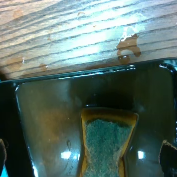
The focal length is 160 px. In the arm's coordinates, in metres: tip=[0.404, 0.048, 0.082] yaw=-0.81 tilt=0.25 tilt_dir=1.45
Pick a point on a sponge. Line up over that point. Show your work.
Sponge: at (108, 137)
Going straight down, the gripper lands at: (94, 103)
Gap right in the image ≈ 0.016 m
Gap up in the image ≈ -0.024 m
Image right, in the arm's axes = (cos(yaw), sin(yaw)) = (cos(-0.81), sin(-0.81)) = (0.689, -0.724)
Image up, in the arm's axes = (-sin(yaw), cos(yaw)) = (0.724, 0.689)
Move = gap right × image right + gap up × image up = 0.016 × (0.689, -0.724) + (-0.024) × (0.724, 0.689) = (-0.006, -0.028) m
New position = tip + move = (0.404, 0.048) + (-0.006, -0.028) = (0.398, 0.020) m
Distance to move = √((-0.006)² + (-0.028)²) = 0.029 m
Lined up before the move (within 0.02 m)? 0.029 ≥ 0.02, so no
